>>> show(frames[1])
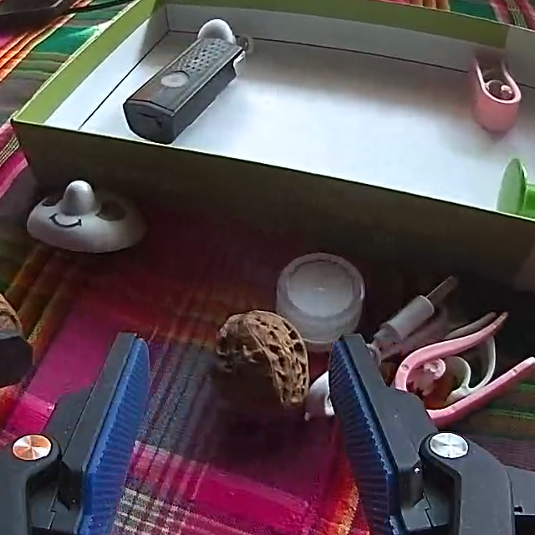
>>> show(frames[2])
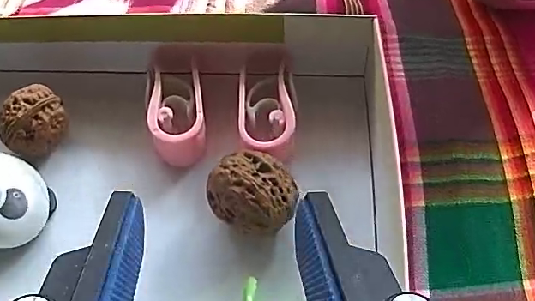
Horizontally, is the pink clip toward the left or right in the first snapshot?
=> right
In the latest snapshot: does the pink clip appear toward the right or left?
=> left
